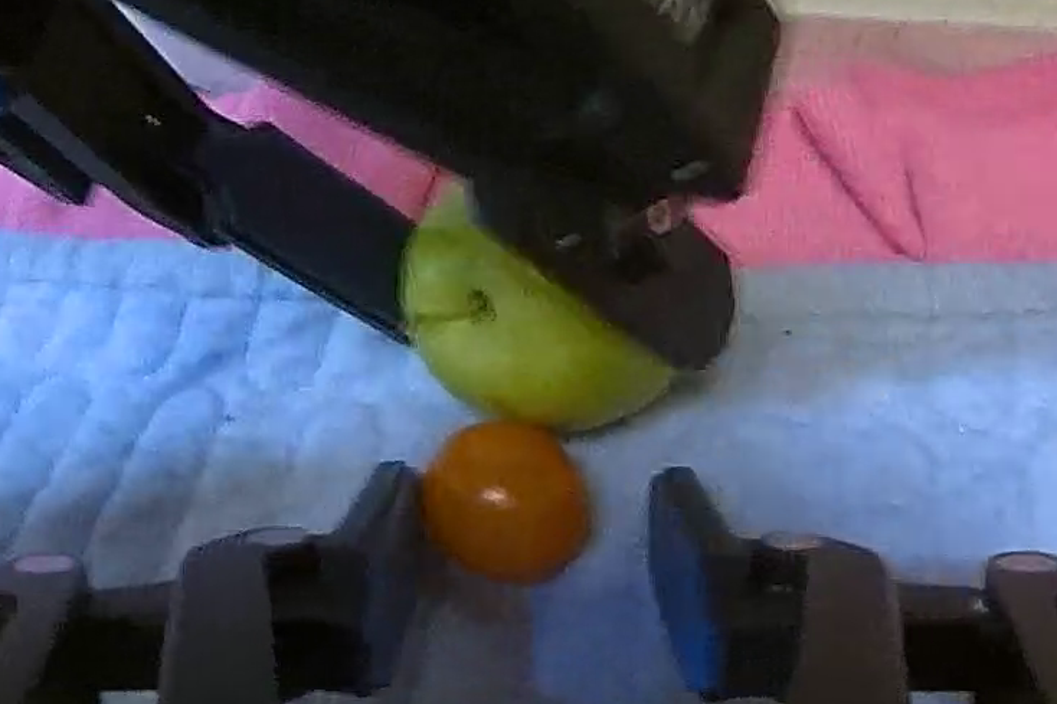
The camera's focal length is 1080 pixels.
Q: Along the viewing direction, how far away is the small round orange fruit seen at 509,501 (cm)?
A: 15.1 cm
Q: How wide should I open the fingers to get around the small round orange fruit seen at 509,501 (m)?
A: 0.024 m
